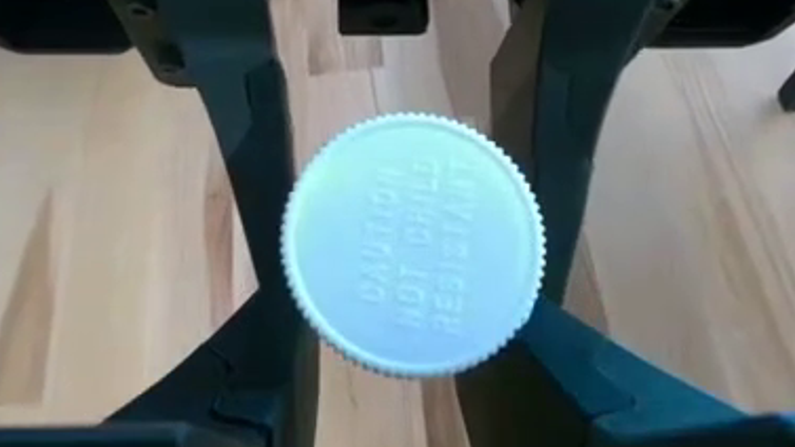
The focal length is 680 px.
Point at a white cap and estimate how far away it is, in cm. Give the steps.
Location: (410, 222)
Opposite edges: (412, 114), (412, 376)
Size in the image = 376 - 114 = 262 px
Real size ≈ 2.6 cm
Depth = focal length · real size / size in the image = 680 · 2.6 / 262 = 6.7 cm
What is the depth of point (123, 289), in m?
0.349
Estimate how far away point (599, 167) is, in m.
0.347
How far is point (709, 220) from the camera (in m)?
0.327
